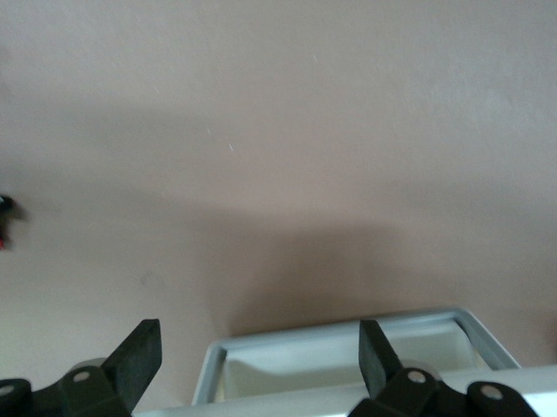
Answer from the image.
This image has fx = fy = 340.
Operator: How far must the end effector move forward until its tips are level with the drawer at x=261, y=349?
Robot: 19.1 centimetres
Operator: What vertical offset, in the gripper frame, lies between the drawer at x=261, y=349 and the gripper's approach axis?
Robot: 10.4 centimetres down
